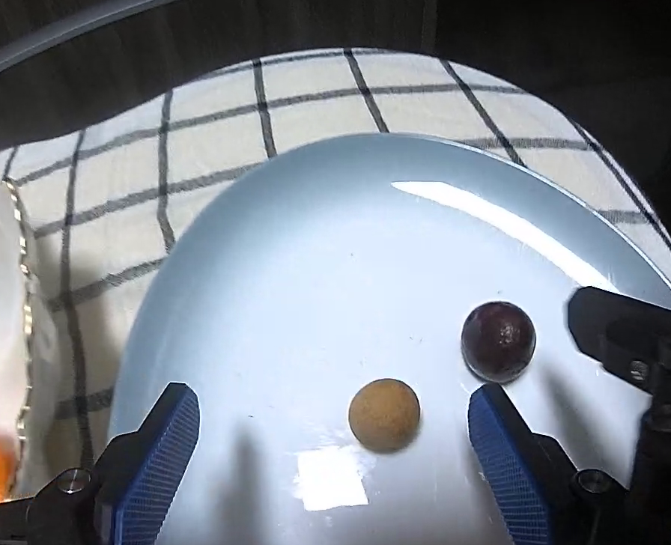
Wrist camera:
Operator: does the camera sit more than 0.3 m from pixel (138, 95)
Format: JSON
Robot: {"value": true}
